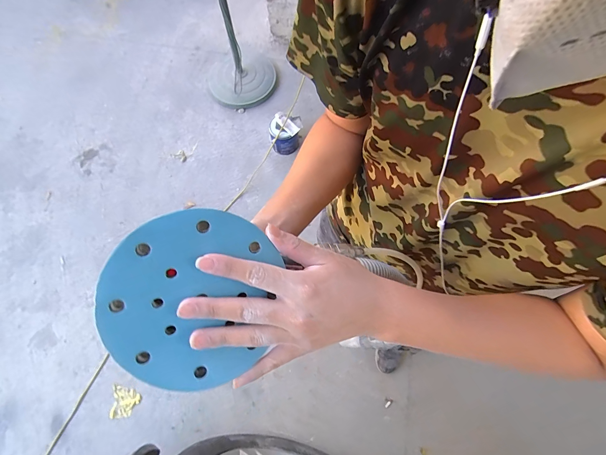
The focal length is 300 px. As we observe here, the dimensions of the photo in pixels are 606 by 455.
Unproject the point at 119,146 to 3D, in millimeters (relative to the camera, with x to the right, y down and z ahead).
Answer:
(-978, -431, 1603)

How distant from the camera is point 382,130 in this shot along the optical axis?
30.7 cm

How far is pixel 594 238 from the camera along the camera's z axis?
22.2 centimetres

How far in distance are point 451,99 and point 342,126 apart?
0.673 feet

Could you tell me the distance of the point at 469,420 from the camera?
124.2 centimetres

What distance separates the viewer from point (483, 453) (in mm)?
1183

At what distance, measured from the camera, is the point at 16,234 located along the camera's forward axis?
1.465 meters

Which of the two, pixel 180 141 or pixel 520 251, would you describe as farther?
pixel 180 141

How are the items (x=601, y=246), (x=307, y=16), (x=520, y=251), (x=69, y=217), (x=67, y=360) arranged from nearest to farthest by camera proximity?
(x=601, y=246) → (x=520, y=251) → (x=307, y=16) → (x=67, y=360) → (x=69, y=217)

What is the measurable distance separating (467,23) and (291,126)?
1.346 metres

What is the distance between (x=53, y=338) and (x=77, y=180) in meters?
0.783

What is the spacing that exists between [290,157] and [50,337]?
1.380 metres

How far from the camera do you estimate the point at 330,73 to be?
33.2cm

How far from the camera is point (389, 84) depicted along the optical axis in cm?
26.3

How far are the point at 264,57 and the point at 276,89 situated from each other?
242 millimetres

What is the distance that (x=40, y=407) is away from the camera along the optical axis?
1.238 m

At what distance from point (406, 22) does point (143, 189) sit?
5.217ft

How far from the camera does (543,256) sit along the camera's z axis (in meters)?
0.267

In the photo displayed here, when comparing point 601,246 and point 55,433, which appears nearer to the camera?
point 601,246

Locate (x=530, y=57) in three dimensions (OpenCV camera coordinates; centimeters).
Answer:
(14.7, -10.9, 19.4)

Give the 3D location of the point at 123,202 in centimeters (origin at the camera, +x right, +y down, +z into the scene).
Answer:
(-90.8, -12.6, 152.2)

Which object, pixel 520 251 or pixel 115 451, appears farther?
pixel 115 451

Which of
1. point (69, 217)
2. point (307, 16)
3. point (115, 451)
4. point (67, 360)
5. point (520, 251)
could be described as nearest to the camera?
point (520, 251)
